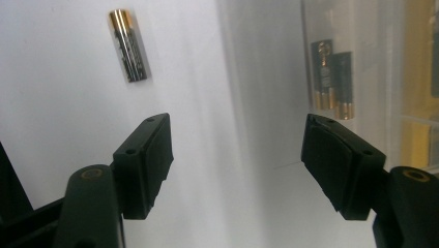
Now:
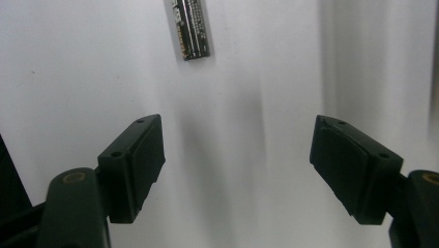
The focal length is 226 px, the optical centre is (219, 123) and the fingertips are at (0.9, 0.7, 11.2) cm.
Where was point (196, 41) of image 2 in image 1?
[136, 70]
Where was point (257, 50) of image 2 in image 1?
[181, 72]
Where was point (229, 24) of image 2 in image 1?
[160, 56]
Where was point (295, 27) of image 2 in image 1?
[207, 56]
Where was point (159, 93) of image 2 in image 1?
[115, 105]
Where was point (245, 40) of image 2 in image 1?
[172, 67]
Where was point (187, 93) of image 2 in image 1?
[134, 104]
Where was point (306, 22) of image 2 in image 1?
[215, 52]
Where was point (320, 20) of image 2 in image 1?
[225, 50]
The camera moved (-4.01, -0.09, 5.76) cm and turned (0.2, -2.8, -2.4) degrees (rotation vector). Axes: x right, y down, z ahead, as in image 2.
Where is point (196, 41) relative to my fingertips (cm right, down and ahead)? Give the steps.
In image 1: (136, 70)
Lens distortion: small
Corrected for the turn = (136, 70) rotated by (-0.2, 2.8, 2.4) degrees = (151, 69)
Shift in x = 151 − 196 = -45 px
Pixels from centre = 151 − 219 = -68 px
Depth = (focal length × move right − pixels from centre × move ahead) / shift = (226 × (-4.01) − (-68) × 5.76) / (-45) = (-906.26 − (-391.68)) / (-45) = -514.58 / (-45) = 11.4 cm
Right of the camera = (x − centre x) × depth / focal length = (196 − 219) × 11.4 / 226 = -1.2 cm
Down from the camera = (y − centre y) × depth / focal length = (41 − 123) × 11.4 / 226 = -4.1 cm
From the fingertips = (right, down, depth) − fingertips = (-1.2, -4.1, 11.4) − (0.9, 0.7, 11.2) = (-2.1, -4.8, 0.2) cm
Between the fingers? no
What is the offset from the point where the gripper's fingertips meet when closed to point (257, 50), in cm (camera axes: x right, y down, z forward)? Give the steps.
In image 1: (181, 72)
Lens distortion: small
Corrected for the turn = (181, 72) rotated by (-0.2, 2.8, 2.4) degrees = (194, 72)
Shift in x = 194 − 257 = -63 px
Pixels from centre = 194 − 219 = -25 px
Depth = (focal length × move right − pixels from centre × move ahead) / shift = (226 × (-4.01) − (-25) × 5.76) / (-63) = (-906.26 − (-144)) / (-63) = -762.26 / (-63) = 12.1 cm
Right of the camera = (x − centre x) × depth / focal length = (257 − 219) × 12.1 / 226 = 2.0 cm
Down from the camera = (y − centre y) × depth / focal length = (50 − 123) × 12.1 / 226 = -3.9 cm
From the fingertips = (right, down, depth) − fingertips = (2.0, -3.9, 12.1) − (0.9, 0.7, 11.2) = (1.1, -4.6, 0.9) cm
Between the fingers? no
